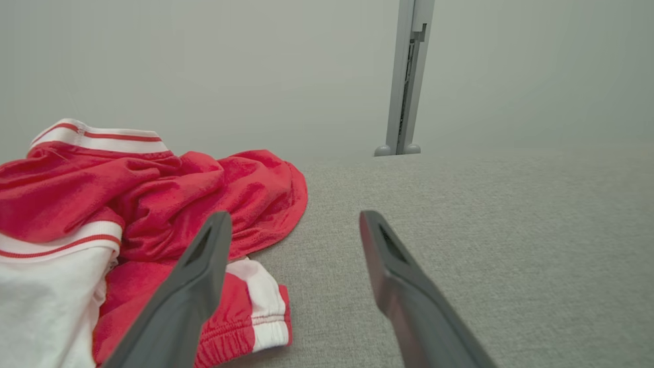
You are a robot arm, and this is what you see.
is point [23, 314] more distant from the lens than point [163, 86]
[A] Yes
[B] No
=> B
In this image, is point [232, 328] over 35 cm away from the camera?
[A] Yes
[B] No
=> B
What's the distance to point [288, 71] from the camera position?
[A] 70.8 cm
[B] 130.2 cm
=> A
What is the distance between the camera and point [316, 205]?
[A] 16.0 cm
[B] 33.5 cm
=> B
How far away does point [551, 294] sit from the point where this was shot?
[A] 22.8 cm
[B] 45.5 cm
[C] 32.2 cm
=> A
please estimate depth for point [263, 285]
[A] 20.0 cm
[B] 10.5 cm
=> A
